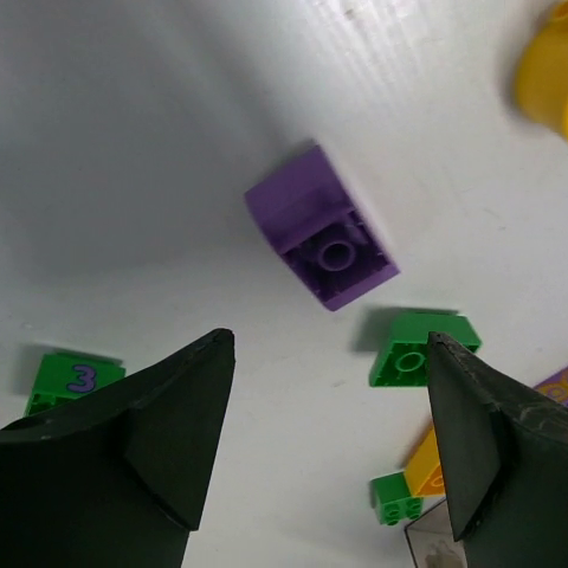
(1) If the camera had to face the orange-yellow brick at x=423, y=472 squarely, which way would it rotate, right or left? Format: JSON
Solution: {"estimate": "right"}
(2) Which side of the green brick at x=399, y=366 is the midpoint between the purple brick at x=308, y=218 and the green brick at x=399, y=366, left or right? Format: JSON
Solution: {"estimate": "left"}
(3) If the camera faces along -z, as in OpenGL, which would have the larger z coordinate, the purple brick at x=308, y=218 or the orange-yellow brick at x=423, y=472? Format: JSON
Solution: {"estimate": "the purple brick"}
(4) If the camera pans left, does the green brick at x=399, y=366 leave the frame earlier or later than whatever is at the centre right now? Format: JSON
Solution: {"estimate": "earlier"}
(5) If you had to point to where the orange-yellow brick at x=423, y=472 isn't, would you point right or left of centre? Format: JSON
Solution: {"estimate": "left"}
